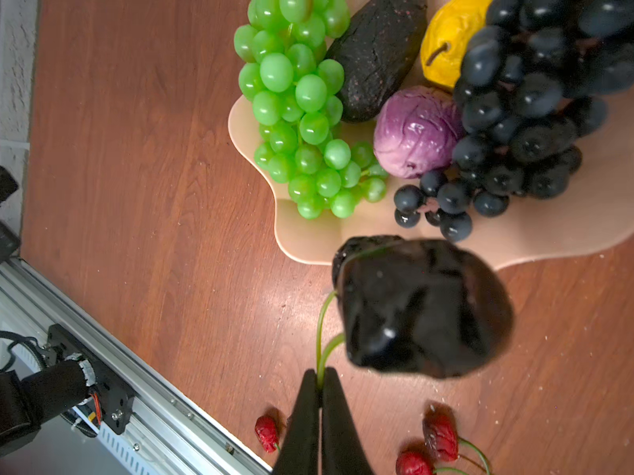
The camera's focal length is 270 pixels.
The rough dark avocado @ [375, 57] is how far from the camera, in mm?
164 mm.
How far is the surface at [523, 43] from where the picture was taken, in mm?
123 mm.
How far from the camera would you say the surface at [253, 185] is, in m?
0.280 m.
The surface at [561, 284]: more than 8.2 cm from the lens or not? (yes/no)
Yes.
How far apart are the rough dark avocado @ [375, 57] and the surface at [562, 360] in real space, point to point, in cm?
23.6 cm.
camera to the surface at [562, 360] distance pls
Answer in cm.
19.1 cm.
